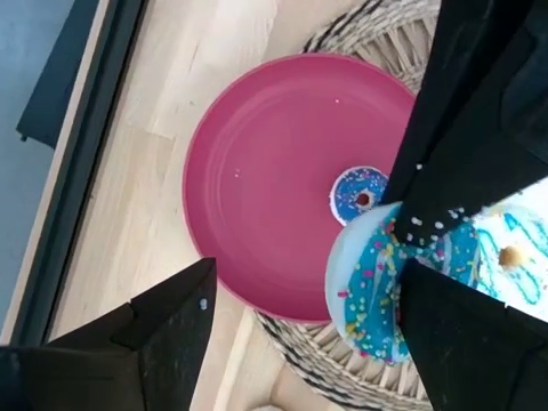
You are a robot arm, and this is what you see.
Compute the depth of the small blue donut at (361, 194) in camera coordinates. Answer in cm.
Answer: 27.6 centimeters
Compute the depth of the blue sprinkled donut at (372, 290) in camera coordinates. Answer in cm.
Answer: 10.0 centimeters
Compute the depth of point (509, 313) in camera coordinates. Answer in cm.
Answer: 6.9 centimeters
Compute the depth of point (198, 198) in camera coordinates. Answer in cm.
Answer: 27.1 centimeters
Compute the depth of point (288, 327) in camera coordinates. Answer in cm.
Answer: 29.8 centimeters
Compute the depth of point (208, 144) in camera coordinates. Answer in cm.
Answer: 27.2 centimeters
